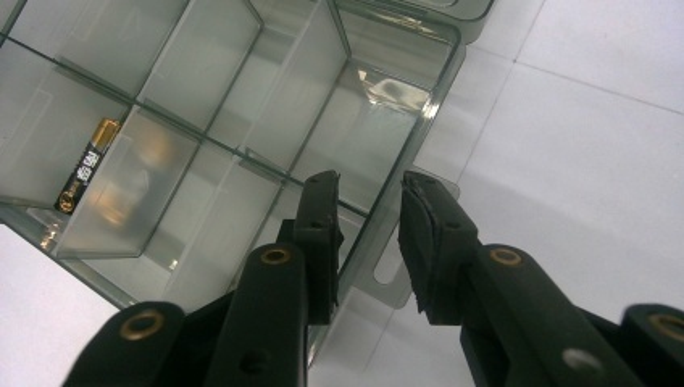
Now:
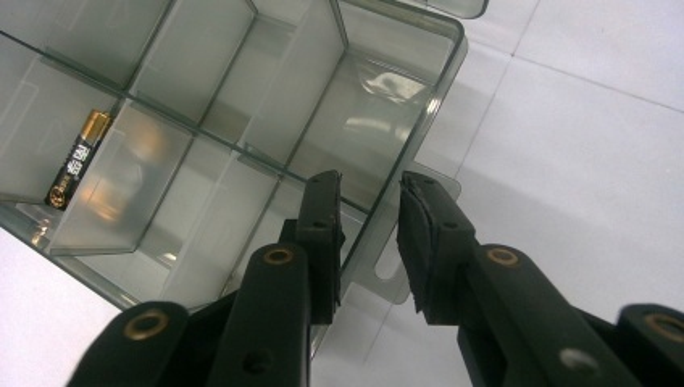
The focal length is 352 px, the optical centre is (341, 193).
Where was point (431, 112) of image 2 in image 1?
[429, 116]
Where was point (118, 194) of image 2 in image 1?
[125, 198]
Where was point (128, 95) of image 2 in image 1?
[135, 102]
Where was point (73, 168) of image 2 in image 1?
[83, 174]
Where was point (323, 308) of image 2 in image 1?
[320, 309]
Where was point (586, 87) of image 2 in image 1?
[589, 92]
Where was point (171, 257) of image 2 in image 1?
[174, 261]
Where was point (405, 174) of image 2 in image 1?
[407, 174]
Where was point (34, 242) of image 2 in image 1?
[43, 245]
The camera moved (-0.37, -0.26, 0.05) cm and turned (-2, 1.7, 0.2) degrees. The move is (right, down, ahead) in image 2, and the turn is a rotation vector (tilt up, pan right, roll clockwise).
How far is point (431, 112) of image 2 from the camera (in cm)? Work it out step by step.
Same point in image 1: (429, 116)
Lens distortion: small
Corrected for the turn = (429, 116) rotated by (2, -1.7, -0.2) degrees = (418, 103)
Parallax in x = 418 - 431 = -13 px
Pixels from centre = 418 - 341 = 77 px
Depth = (focal length * move right - pixels from centre * move ahead) / parallax = (352 * (-0.37) - 77 * 0.05) / (-13) = (-130.24 - 3.85) / (-13) = -134.09 / (-13) = 10.3 cm
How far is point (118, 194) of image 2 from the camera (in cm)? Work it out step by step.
Same point in image 1: (125, 198)
Lens distortion: small
Corrected for the turn = (125, 198) rotated by (2, -1.7, -0.2) degrees = (110, 186)
Parallax in x = 110 - 118 = -8 px, too small to triangulate
Estimated depth ≈ 13.9 cm
